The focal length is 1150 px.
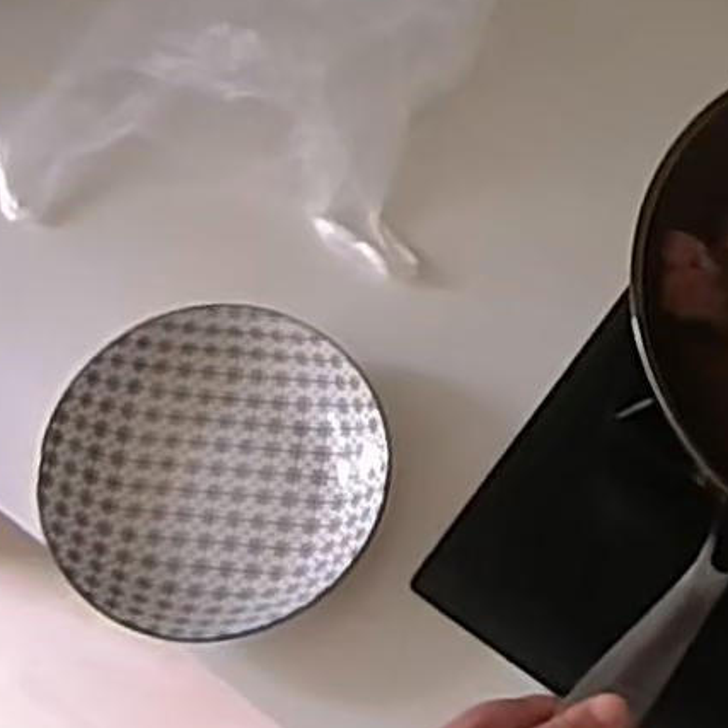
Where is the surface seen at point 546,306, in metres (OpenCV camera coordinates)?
(0.156, -0.050, 0.978)

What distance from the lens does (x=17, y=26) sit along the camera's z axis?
1.103 m

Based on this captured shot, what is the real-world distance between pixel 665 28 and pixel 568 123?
10.6 centimetres

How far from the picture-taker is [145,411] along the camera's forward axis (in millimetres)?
745

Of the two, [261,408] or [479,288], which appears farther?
[479,288]

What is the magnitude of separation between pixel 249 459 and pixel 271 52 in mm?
271

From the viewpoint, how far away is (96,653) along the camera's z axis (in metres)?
1.528

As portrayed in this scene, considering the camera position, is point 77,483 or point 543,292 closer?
point 77,483

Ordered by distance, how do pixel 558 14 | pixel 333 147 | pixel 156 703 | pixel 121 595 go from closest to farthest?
pixel 121 595 → pixel 333 147 → pixel 558 14 → pixel 156 703

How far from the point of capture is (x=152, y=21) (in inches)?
34.40

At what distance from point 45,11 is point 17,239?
22.3 cm

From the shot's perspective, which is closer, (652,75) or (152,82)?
(152,82)

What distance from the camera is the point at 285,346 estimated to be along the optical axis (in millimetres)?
741

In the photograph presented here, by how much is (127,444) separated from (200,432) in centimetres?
4.6

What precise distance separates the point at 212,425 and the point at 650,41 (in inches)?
18.51

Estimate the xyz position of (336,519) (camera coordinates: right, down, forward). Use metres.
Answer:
(-0.016, 0.095, 0.706)

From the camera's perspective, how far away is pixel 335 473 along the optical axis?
71.9 cm

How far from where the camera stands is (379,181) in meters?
0.791

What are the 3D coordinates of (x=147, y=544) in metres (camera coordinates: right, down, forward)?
(-0.132, 0.111, 0.715)

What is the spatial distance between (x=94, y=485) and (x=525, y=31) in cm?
48.8

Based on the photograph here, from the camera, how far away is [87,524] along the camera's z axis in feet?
2.324

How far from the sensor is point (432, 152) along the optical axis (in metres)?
0.832

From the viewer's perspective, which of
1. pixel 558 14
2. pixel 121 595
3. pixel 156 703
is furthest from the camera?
pixel 156 703
